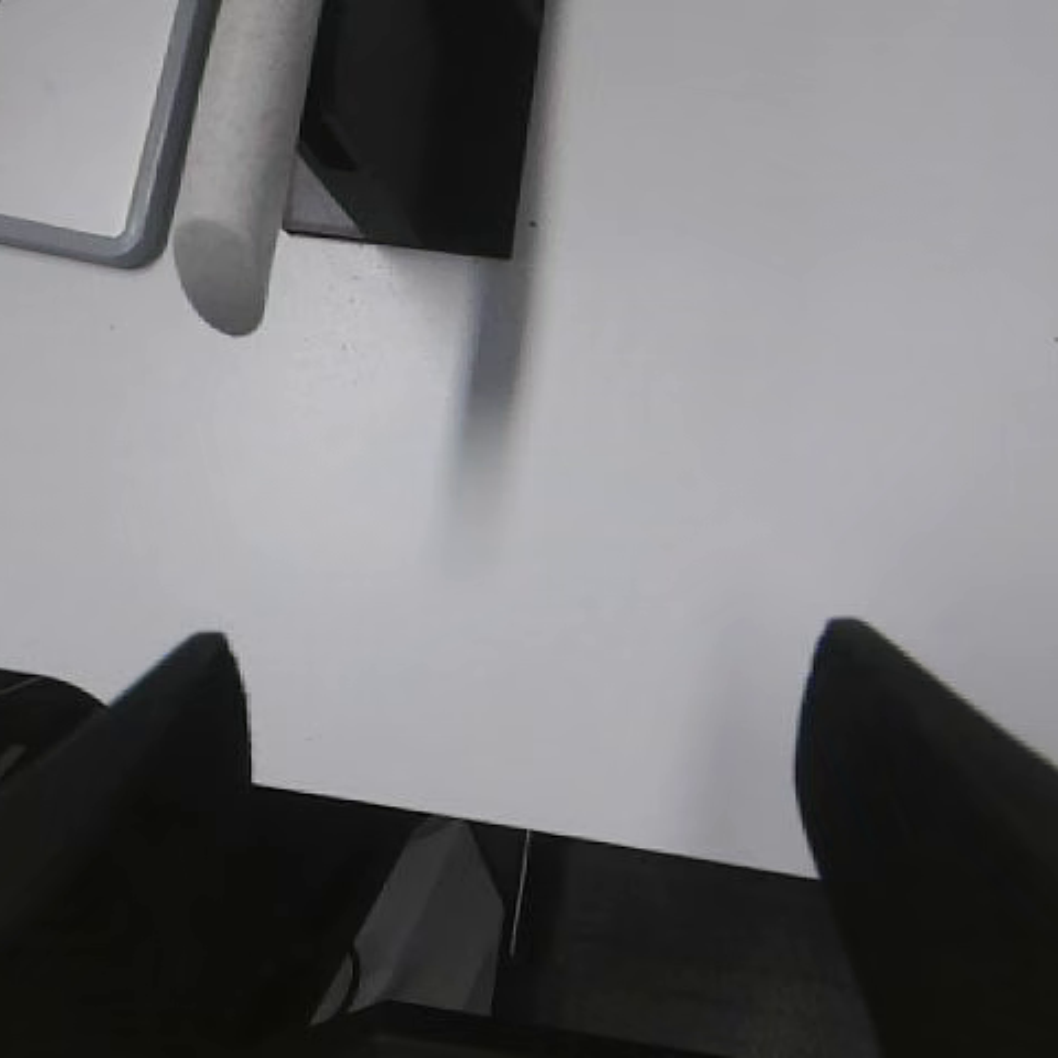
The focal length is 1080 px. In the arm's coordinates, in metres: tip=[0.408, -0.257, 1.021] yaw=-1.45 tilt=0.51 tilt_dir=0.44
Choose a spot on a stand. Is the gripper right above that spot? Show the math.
Stand: pixel (419, 124)
Spot straight below the gripper: (637, 604)
Offset right in the picture ≈ -0.063 m
Offset up in the picture ≈ 0.150 m
Picture right, in the arm's axes = (cos(yaw), sin(yaw)) = (cos(-1.45), sin(-1.45)) = (0.121, -0.993)
Picture up, in the arm's axes = (-sin(yaw), cos(yaw)) = (0.993, 0.121)
Move = offset right × picture right + offset up × picture up = -0.063 × (0.121, -0.993) + 0.150 × (0.993, 0.121) = (0.141, 0.081) m
Target = tip + move = (0.408, -0.257) + (0.141, 0.081) = (0.549, -0.176) m
Length of the move = √(0.141² + 0.081²) = 0.163 m
Lined up (within 0.02 m)? 0.163 ≥ 0.02, so no
